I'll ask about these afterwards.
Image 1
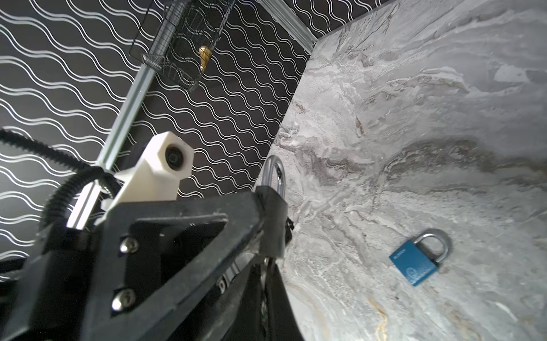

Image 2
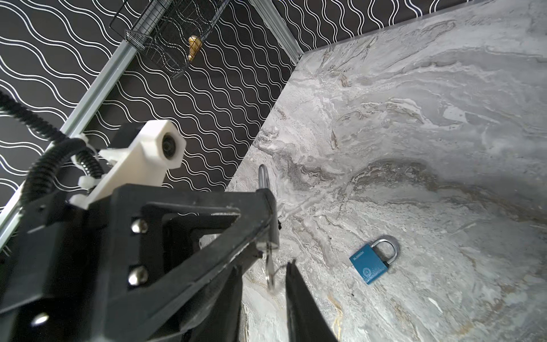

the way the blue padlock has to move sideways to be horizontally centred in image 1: left.
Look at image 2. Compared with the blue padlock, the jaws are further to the left in the image.
